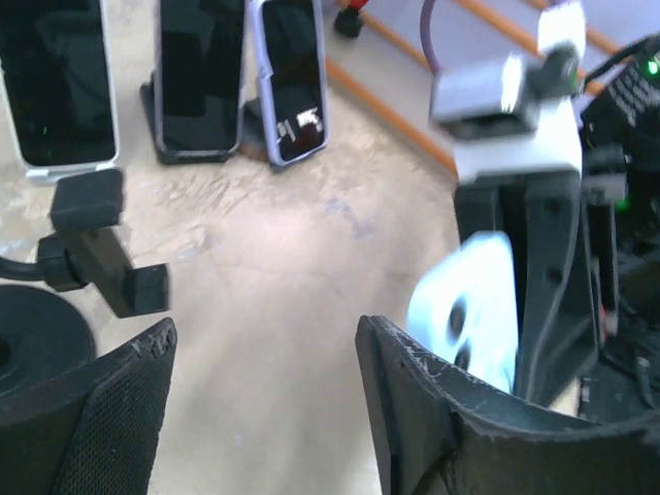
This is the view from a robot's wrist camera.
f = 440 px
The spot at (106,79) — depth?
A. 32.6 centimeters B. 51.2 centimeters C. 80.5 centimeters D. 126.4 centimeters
A.
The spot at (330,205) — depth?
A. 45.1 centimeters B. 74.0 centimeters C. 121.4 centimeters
A.
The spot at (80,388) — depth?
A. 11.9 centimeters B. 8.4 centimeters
B.
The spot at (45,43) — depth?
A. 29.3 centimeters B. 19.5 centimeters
A.
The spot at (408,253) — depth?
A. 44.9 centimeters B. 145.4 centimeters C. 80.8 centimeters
A.
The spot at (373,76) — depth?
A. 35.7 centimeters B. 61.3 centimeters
B.
